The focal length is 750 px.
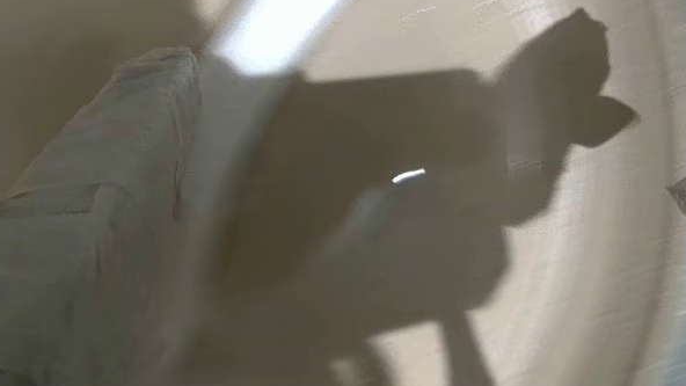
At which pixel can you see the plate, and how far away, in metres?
(538, 64), 0.178 metres

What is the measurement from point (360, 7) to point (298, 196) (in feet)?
0.144

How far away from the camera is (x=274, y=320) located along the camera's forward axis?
0.170 metres

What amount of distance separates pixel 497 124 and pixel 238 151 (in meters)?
0.063

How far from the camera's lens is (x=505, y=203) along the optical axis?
18.2 cm

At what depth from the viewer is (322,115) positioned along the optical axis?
0.541ft

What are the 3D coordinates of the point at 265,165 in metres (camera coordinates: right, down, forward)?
(-0.016, -0.006, 0.163)

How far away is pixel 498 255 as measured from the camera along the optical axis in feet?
0.603

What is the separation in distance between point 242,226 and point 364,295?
33mm

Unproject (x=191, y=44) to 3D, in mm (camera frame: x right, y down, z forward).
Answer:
(-30, -30, 152)

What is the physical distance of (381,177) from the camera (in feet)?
0.563

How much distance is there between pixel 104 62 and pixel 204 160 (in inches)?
1.09

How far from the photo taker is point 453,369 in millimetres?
184

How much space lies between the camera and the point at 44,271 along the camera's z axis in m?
0.084

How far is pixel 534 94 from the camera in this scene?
17.9cm
